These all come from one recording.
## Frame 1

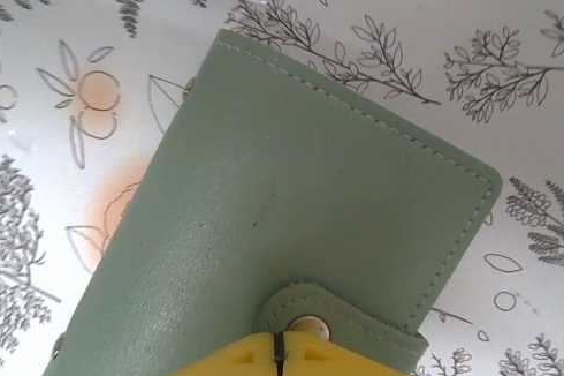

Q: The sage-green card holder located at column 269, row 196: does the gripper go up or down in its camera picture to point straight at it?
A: up
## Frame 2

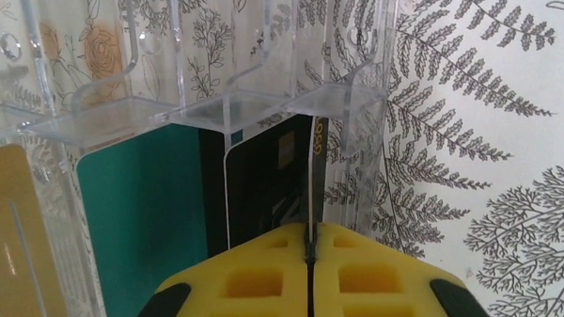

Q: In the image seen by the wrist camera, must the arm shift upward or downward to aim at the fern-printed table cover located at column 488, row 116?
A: up
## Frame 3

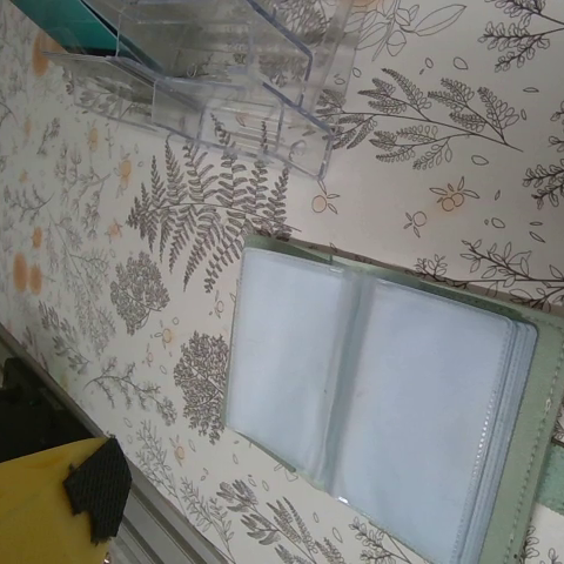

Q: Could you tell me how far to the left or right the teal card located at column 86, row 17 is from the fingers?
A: left: 12.4 centimetres
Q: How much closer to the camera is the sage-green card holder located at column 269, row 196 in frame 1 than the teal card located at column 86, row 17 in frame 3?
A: 11.3 centimetres
